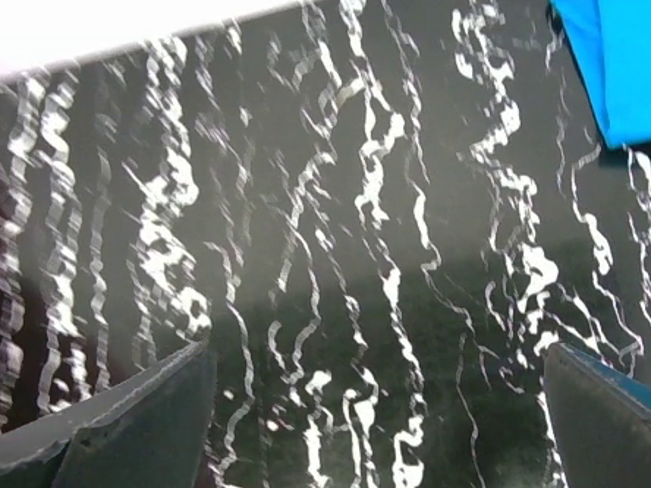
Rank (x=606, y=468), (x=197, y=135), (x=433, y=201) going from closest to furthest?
(x=606, y=468) → (x=433, y=201) → (x=197, y=135)

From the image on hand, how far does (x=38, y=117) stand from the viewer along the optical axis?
2.240 feet

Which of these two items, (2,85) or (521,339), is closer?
(521,339)

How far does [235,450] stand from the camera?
0.478m

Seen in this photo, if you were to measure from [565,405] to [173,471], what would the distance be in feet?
0.291

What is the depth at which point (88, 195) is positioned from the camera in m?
0.622

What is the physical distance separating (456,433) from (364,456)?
3.00 inches

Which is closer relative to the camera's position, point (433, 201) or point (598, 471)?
point (598, 471)

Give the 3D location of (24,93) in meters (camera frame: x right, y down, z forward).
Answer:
(-0.343, -0.171, 0.704)

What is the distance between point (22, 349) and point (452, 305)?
410 millimetres

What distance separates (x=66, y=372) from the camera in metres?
0.549

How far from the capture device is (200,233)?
56.8 cm

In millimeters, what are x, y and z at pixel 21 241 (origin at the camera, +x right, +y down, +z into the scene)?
(-311, -2, 622)

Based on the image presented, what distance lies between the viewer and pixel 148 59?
673 mm

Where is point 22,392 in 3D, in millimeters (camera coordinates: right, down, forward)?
(-281, 139, 553)

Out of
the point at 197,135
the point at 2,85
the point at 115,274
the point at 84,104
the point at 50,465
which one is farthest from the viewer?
the point at 2,85

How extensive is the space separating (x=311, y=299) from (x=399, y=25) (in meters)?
0.301

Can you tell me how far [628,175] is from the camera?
476 millimetres

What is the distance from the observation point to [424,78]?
0.568 m

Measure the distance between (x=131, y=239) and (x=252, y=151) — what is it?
0.484 ft

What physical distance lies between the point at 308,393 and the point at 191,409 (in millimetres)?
357

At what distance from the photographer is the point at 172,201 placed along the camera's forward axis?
591mm
